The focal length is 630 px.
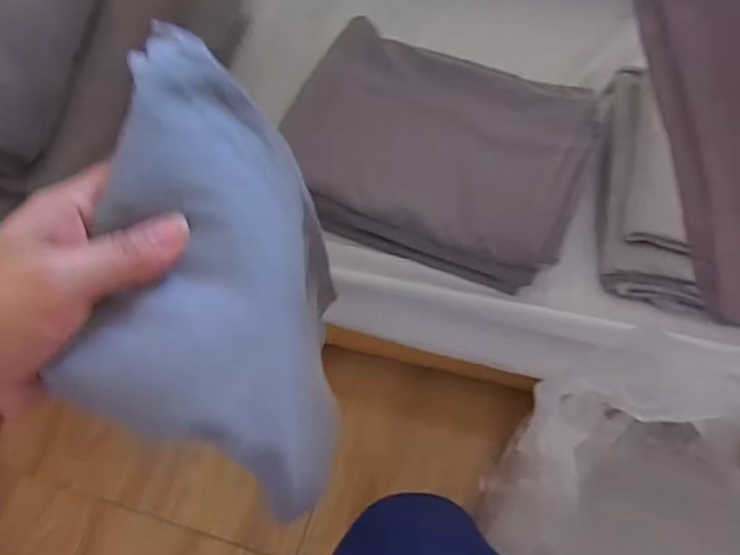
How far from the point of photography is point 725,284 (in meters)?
0.38

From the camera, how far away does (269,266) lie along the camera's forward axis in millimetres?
305

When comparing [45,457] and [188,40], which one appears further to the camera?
[45,457]

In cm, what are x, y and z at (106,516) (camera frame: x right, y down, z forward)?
(-29.8, 27.1, 71.8)

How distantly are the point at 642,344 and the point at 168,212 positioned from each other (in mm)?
379

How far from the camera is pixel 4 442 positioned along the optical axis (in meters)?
0.70

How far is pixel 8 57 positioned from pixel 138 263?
0.26 meters

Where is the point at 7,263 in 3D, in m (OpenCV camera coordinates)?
(-0.132, -0.005, 0.232)

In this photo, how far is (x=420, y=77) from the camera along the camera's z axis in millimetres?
595

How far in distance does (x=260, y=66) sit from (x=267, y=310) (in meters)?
0.50

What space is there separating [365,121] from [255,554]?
0.48 meters

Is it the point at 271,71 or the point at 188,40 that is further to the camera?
the point at 271,71

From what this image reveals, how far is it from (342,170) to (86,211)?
0.34 m

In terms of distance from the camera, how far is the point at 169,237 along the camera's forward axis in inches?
10.43

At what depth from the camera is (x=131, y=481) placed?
0.73 metres

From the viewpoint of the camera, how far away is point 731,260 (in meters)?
0.38

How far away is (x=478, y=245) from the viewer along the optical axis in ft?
1.76

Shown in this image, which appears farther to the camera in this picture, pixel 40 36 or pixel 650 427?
pixel 650 427

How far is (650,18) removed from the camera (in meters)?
0.40

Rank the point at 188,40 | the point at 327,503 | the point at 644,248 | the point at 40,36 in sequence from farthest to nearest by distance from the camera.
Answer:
the point at 327,503, the point at 644,248, the point at 40,36, the point at 188,40

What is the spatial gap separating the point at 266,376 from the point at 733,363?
0.35 meters

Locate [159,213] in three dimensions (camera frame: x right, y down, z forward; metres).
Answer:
(-0.088, -0.027, 0.267)

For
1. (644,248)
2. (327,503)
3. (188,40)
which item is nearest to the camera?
(188,40)
